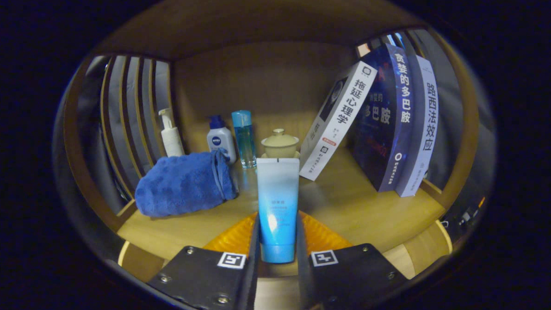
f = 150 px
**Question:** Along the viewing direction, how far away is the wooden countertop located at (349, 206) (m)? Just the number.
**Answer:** 0.188

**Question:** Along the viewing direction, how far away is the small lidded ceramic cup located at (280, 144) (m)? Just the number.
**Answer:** 0.298

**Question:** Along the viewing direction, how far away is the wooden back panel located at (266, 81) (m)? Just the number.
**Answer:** 0.346

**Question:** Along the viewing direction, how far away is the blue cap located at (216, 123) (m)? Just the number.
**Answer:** 0.327

